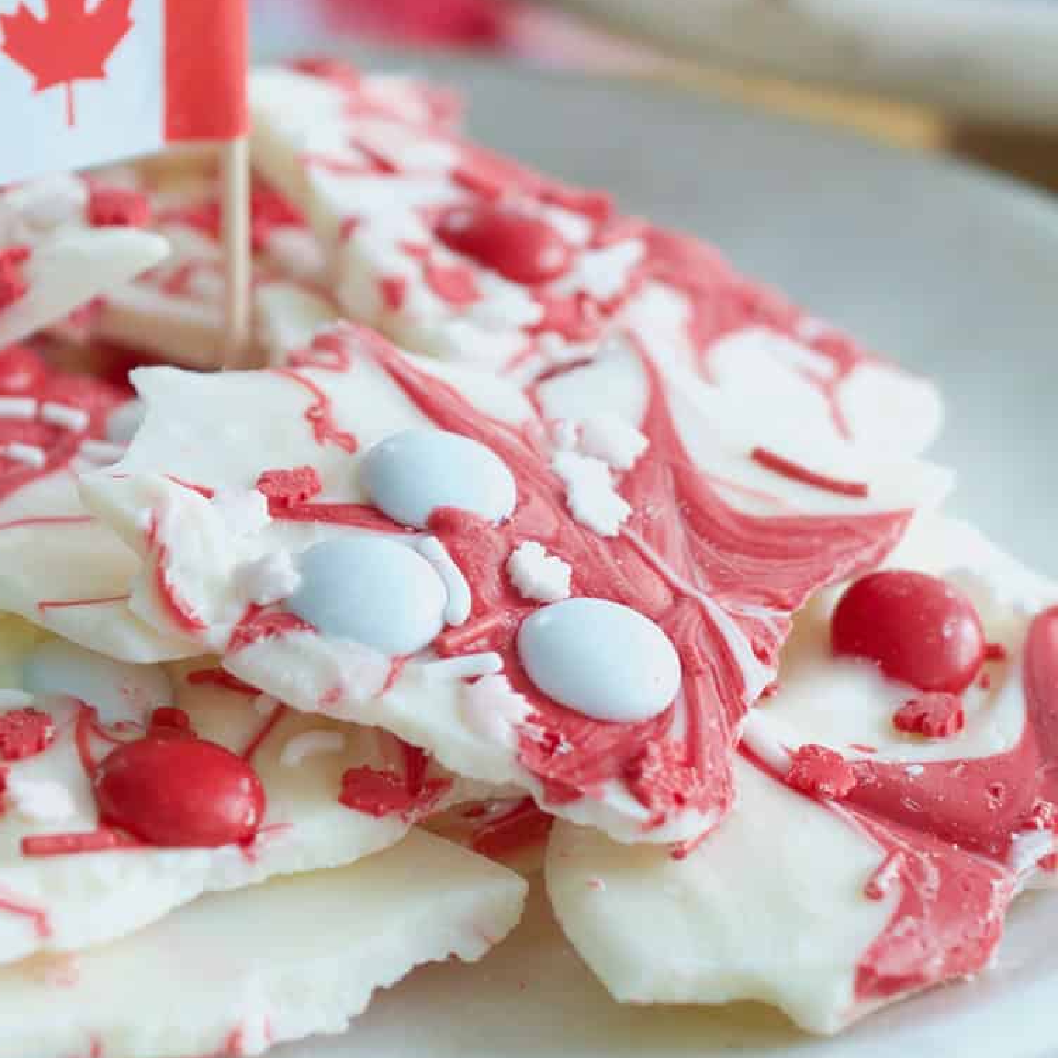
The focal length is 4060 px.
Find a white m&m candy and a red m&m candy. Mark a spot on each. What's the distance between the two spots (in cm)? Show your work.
White m&m candy: at (598, 659), depth: about 31.1 cm
Red m&m candy: at (182, 791), depth: about 31.1 cm
Gap across the image: about 3.3 cm
Depth gap = 31.1 - 31.1 = 0.0 cm
Distance = sqrt(gap across the image^2 + depth gap^2) = sqrt(3.3^2 + 0.0^2) = 3.3 cm
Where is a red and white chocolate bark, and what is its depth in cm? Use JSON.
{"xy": [502, 555], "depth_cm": 32.0}
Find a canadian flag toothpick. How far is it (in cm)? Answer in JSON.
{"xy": [62, 26], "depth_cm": 33.5}
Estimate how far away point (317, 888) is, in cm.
31.6
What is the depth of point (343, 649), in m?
0.310
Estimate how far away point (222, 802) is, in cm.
31.1
